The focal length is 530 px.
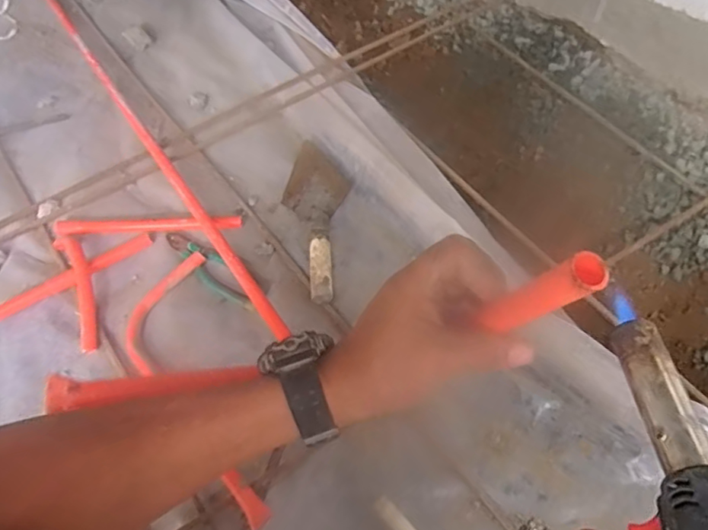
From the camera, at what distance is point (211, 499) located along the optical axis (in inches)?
27.06

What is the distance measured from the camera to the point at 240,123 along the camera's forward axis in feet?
3.388

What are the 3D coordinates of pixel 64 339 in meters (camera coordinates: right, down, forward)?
(-0.446, 0.115, 0.825)

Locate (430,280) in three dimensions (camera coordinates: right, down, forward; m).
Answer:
(0.048, 0.010, 0.333)

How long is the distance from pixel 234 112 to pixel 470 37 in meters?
0.559

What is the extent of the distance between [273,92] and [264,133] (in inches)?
4.18

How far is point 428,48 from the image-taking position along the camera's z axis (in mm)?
1190

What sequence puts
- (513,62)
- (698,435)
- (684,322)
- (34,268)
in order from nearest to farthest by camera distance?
(698,435) < (684,322) < (34,268) < (513,62)

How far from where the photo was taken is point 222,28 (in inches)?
46.69

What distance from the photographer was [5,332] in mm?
819

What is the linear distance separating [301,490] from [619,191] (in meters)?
0.709

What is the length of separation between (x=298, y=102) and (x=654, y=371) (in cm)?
92.1

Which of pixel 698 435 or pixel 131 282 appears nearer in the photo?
pixel 698 435

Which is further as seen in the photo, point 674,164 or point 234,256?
point 674,164

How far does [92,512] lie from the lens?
0.293 m

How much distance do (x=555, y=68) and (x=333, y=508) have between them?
0.965 metres

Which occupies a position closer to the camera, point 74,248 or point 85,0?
point 74,248

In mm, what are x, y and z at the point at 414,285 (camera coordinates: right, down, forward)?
(38, 13, 335)

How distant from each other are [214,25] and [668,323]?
107.9 centimetres

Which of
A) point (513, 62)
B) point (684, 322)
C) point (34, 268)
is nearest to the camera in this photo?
point (684, 322)

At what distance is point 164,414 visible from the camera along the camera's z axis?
31.8cm

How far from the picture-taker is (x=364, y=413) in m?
0.333

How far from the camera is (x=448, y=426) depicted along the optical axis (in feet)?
2.356
